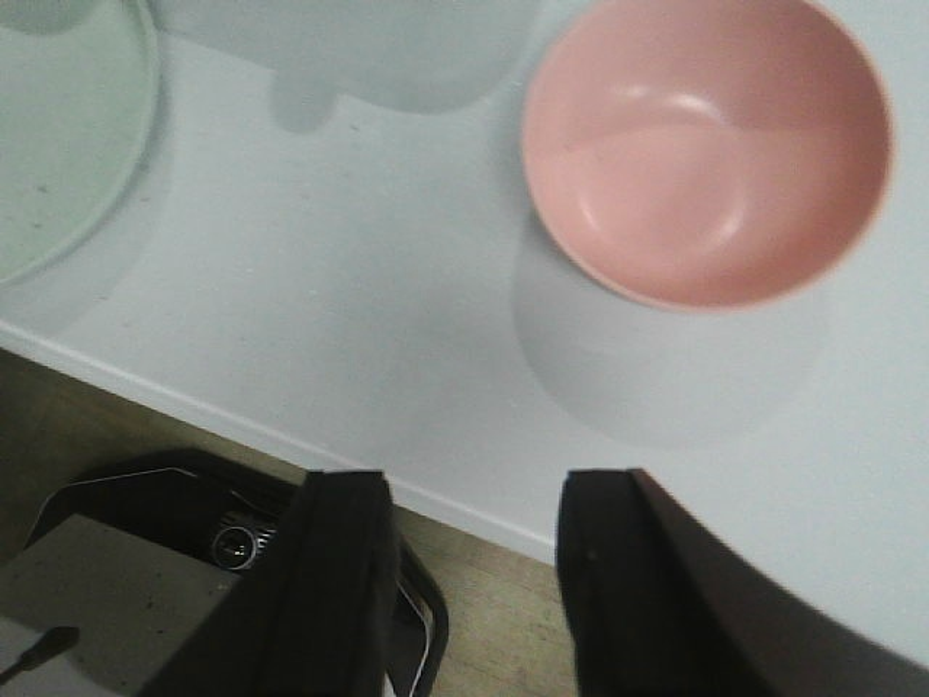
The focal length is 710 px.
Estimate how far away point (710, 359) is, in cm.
30.7
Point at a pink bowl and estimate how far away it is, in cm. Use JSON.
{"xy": [707, 137], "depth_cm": 30.6}
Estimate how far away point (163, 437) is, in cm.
108.6
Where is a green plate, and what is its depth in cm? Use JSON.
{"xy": [79, 58], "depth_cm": 31.9}
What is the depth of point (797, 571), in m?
0.293
